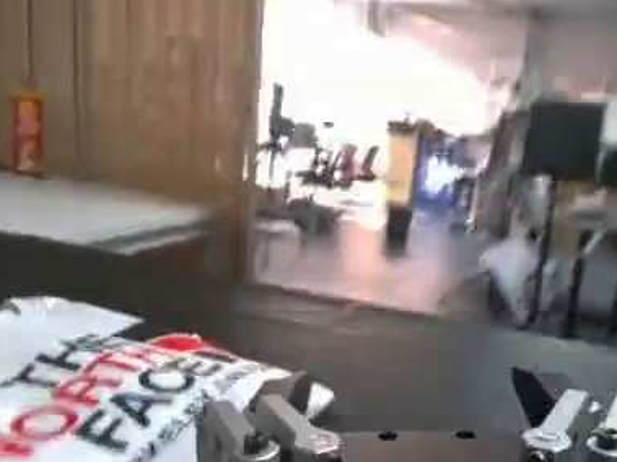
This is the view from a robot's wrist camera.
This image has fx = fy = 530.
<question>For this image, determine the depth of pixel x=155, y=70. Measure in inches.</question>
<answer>60.5 inches</answer>
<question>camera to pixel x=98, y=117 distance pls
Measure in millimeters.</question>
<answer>1656 millimeters</answer>
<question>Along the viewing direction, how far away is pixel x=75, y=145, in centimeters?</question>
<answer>170.4 centimeters</answer>
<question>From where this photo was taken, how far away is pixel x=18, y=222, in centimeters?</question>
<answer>93.7 centimeters</answer>
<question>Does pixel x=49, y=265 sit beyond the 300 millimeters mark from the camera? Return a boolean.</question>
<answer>True</answer>
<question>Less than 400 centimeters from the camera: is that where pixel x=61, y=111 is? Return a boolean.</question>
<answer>True</answer>
